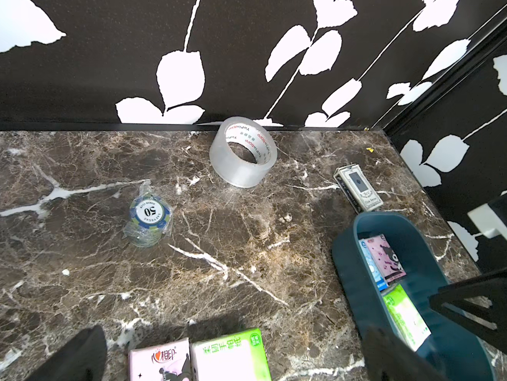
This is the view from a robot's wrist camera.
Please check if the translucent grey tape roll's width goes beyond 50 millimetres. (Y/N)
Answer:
Y
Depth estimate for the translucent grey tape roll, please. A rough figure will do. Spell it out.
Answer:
four hundred twenty-four millimetres
